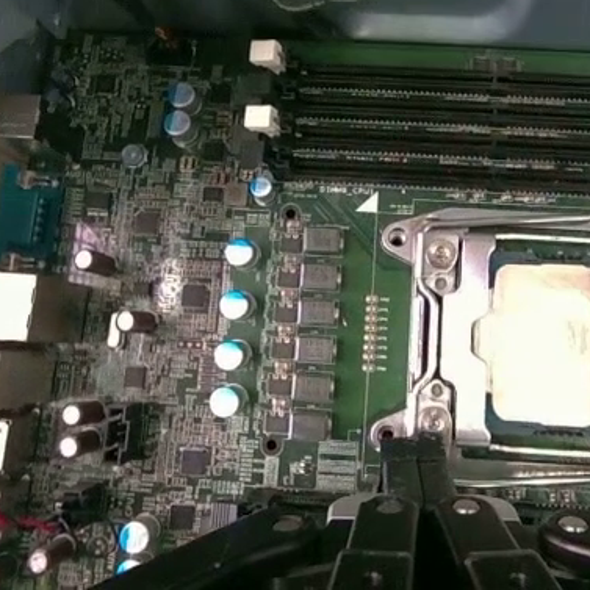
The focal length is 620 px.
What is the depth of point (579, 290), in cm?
17.1
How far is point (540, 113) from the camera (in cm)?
18.8
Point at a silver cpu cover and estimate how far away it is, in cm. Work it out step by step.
Position in the image: (584, 346)
Edge pixels: (557, 483), (559, 217)
Apparent size = √((559 - 557)² + (483 - 217)²) = 266 px
True size ≈ 7.3 cm
Depth = focal length · true size / apparent size = 620 · 7.3 / 266 = 17.0 cm
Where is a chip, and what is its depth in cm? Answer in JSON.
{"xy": [183, 512], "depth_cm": 16.8}
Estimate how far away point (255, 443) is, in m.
0.17
